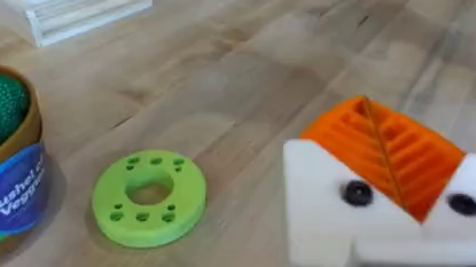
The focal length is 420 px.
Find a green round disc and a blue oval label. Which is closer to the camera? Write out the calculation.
Green round disc: pixel (135, 225), depth ~ 30.7 cm
Blue oval label: pixel (6, 204), depth ~ 27.0 cm
Depths: 27.0 < 30.7
Closer to the camera: blue oval label
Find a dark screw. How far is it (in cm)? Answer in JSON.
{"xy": [358, 190], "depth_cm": 12.1}
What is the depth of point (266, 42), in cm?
58.1
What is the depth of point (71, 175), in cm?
36.6
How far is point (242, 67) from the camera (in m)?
0.528
